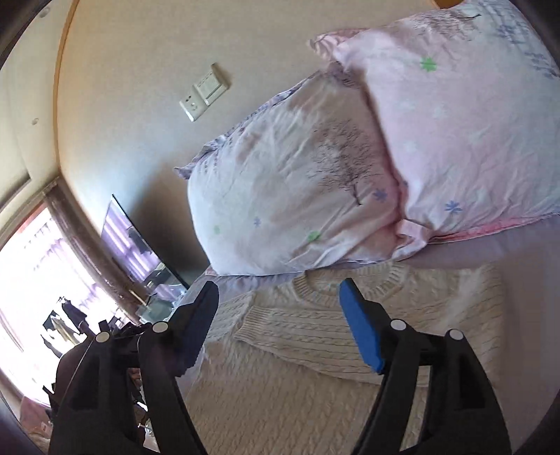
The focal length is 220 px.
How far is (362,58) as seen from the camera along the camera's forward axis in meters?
0.262

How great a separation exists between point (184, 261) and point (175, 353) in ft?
3.983

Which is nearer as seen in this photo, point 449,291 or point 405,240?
point 449,291

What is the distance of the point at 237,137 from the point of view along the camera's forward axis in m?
0.430

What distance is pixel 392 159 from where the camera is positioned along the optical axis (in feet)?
0.996

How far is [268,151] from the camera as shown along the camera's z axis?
0.379m

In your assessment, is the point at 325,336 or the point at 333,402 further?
the point at 325,336

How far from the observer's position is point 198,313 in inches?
3.43

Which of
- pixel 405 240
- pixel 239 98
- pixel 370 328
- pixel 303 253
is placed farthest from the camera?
pixel 239 98

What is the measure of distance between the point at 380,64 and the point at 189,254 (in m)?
1.135

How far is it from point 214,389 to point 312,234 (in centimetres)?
33.6

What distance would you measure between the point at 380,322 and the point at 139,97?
0.914 metres

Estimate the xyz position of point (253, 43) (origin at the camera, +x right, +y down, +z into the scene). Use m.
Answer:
(-0.059, -0.420, 0.354)

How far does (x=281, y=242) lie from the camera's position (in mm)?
420

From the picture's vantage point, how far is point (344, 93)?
298 millimetres

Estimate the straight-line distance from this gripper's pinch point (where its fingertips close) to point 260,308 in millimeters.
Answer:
318

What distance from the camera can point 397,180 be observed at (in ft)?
1.047

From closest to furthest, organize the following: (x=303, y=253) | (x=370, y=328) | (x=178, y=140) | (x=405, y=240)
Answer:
1. (x=370, y=328)
2. (x=405, y=240)
3. (x=303, y=253)
4. (x=178, y=140)

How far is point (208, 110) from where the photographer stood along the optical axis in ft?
1.702

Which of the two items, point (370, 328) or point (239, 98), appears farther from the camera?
point (239, 98)

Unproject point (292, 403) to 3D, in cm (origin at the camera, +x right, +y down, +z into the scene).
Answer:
(1.7, 23.3, 21.6)

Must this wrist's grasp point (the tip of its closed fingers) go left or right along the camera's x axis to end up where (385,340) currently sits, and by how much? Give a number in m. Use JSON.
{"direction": "right", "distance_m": 0.038}

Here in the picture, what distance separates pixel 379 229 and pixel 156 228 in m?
1.146

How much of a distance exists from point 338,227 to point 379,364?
308mm

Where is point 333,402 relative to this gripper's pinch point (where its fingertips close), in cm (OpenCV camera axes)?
(6.5, 17.5, 6.3)

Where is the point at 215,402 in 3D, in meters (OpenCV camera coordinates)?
(-0.108, 0.295, 0.264)

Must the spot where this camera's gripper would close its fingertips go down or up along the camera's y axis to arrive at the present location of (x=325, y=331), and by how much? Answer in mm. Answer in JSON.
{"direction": "down", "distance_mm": 118}
